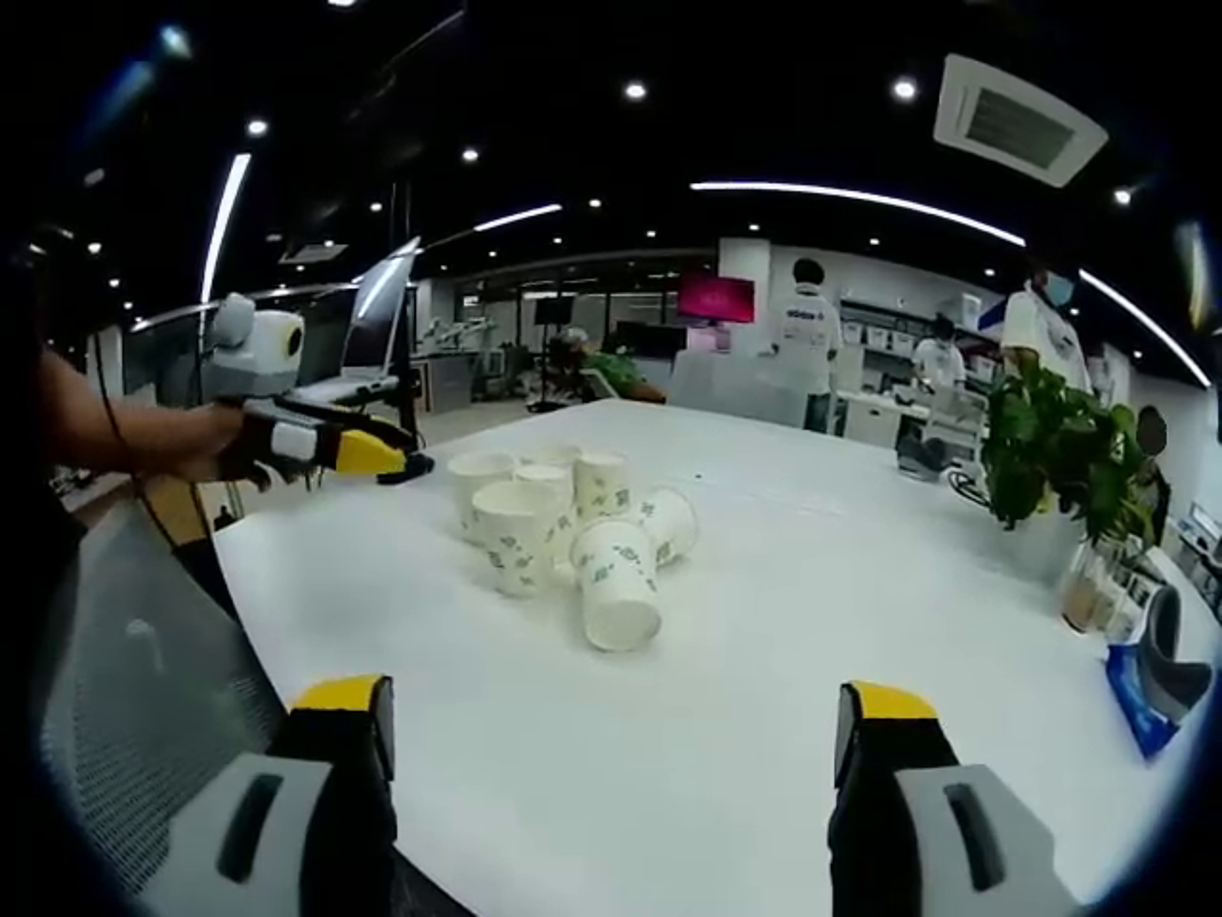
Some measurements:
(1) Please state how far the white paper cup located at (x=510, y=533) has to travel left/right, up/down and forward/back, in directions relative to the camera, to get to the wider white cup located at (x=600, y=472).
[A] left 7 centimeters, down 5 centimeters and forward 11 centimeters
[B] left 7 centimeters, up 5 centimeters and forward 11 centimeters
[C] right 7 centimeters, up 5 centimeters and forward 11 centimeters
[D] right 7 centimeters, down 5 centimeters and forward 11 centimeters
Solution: [C] right 7 centimeters, up 5 centimeters and forward 11 centimeters
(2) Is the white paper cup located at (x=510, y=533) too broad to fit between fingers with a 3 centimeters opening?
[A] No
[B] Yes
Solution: [B] Yes
